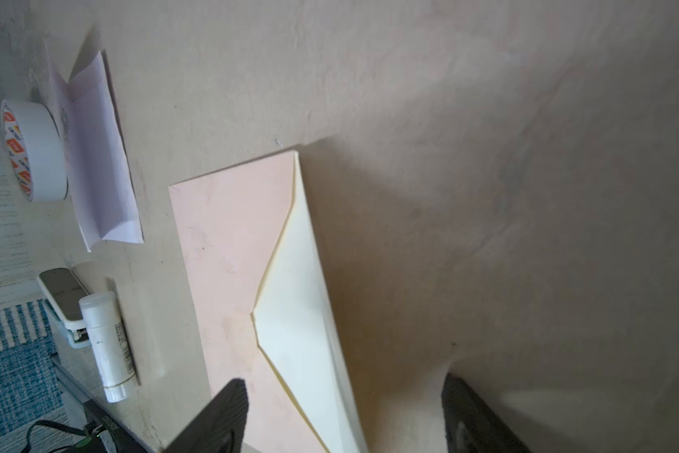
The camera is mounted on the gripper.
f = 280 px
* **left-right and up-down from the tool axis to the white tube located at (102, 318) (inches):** 9 to the left; 3 down
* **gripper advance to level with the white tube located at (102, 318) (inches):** 5
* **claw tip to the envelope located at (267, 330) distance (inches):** 3
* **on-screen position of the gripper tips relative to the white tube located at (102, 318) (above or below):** below
